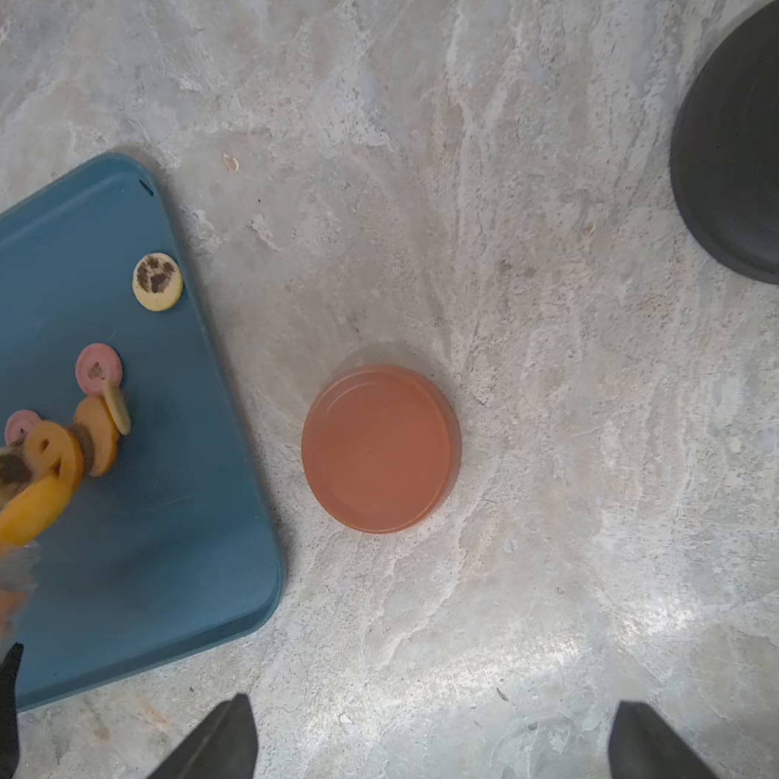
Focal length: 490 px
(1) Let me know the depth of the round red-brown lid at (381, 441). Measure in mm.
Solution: 258
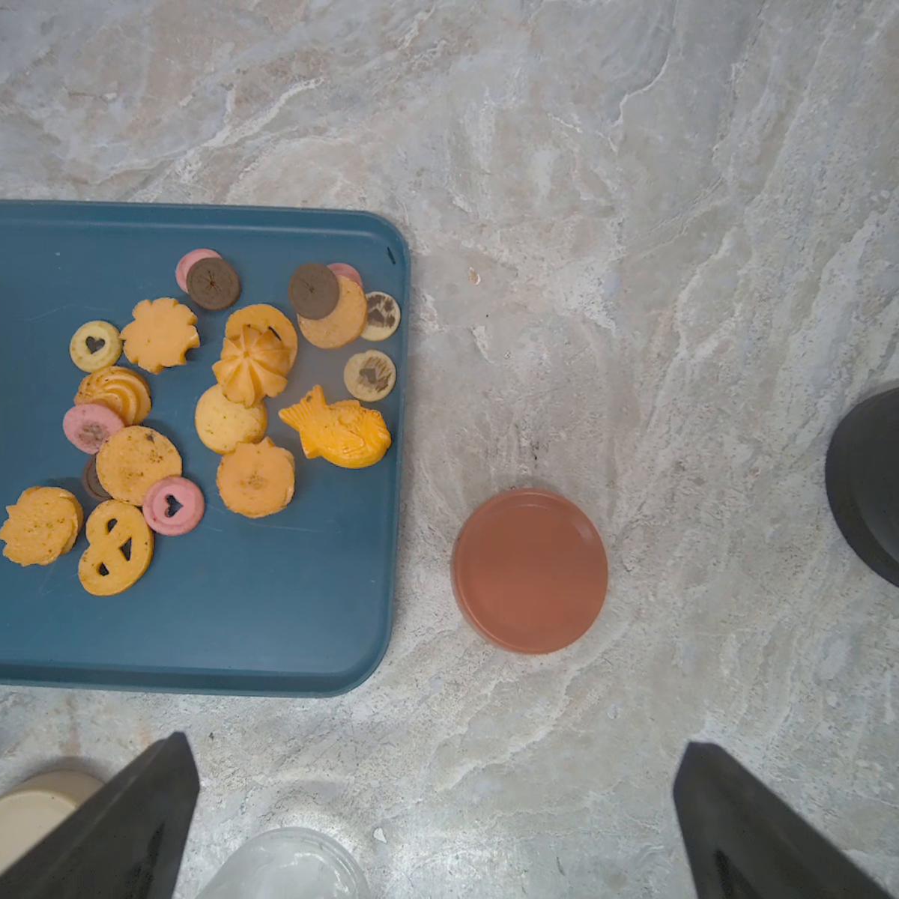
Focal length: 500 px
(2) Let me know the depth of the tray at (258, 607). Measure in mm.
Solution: 282
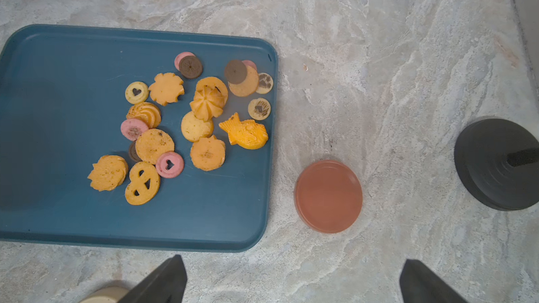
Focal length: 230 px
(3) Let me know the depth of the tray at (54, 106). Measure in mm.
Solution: 308
